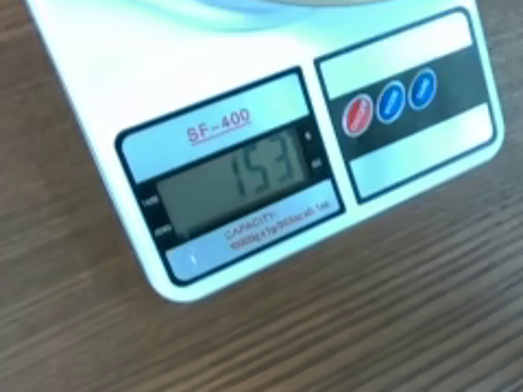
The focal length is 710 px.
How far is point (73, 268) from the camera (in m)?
0.238
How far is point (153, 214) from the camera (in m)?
0.230
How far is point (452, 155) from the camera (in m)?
0.279
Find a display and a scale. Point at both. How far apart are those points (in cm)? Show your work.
Display: pixel (214, 190), depth ~ 23.8 cm
Scale: pixel (277, 116), depth ~ 24.3 cm
Offset across the image ~ 3.3 cm
Depth offset = 24.3 - 23.8 = 0.5 cm
Total distance = sqrt(offset across the image**2 + depth offset**2) = sqrt(3.3**2 + 0.5**2) = 3.3 cm
